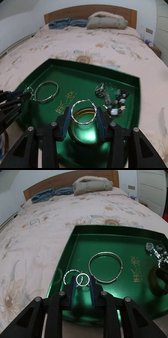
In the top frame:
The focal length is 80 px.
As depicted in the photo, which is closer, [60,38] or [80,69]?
[80,69]

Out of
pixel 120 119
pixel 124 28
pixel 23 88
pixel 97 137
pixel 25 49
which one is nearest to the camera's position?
pixel 97 137

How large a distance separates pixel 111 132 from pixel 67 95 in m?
0.136

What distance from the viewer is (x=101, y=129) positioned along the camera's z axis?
0.077 m

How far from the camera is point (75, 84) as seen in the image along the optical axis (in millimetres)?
206

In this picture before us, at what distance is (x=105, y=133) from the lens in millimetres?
65

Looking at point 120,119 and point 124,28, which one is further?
point 124,28

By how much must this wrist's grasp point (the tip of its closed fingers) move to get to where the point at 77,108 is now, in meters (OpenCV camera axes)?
(-0.014, 0.007, 0.031)

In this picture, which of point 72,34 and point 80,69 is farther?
point 72,34

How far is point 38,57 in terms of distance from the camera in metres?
0.351

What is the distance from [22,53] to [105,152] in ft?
2.663

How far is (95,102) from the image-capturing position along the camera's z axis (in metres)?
0.164

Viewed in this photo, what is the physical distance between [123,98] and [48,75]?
9.02 inches

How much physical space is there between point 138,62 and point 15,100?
1.388 ft

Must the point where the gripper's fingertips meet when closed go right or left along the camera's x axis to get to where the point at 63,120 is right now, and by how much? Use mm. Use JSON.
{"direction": "left", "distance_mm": 25}

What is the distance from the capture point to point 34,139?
0.050m

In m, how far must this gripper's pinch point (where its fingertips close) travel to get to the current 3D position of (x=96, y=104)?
0.043

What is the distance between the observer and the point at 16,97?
0.119 metres

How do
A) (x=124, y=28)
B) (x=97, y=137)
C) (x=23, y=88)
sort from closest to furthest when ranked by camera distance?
1. (x=97, y=137)
2. (x=23, y=88)
3. (x=124, y=28)

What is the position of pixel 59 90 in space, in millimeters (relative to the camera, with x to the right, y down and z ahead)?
(-63, 15, 196)

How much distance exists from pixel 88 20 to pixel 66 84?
4.078ft

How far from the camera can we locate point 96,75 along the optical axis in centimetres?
22.1

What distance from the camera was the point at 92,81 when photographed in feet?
0.687

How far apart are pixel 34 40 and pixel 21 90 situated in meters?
1.101

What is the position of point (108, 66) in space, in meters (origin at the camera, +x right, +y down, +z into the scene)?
(0.079, -0.057, 0.249)

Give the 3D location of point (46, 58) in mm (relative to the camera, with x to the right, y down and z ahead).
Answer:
(-173, -117, 325)

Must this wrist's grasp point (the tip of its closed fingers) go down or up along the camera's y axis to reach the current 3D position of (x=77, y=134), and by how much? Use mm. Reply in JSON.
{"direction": "down", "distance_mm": 44}
